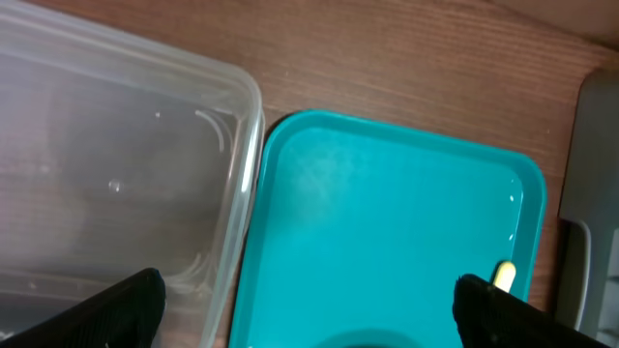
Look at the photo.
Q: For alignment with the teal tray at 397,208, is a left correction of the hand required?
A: no
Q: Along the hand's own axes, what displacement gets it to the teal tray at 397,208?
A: right 0.086 m, down 0.094 m, forward 0.193 m
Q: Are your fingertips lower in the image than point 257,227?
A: yes
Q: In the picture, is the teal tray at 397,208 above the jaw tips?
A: yes
